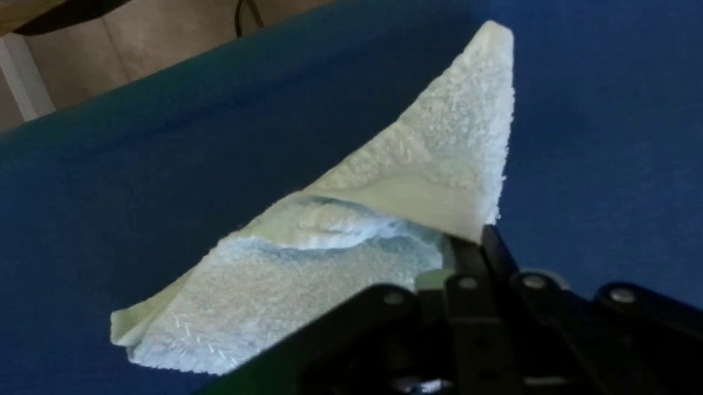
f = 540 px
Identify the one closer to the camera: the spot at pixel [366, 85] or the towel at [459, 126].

the towel at [459, 126]

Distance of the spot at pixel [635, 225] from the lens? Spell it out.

twenty-two centimetres

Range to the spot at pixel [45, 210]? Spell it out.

twenty-six centimetres

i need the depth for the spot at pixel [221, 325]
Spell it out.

twenty-one centimetres

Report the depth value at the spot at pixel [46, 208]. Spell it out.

twenty-six centimetres

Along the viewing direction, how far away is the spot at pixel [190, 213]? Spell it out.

twenty-five centimetres

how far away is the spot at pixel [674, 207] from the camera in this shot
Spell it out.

twenty-two centimetres

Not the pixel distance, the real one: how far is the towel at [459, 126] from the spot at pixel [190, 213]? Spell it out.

fourteen centimetres

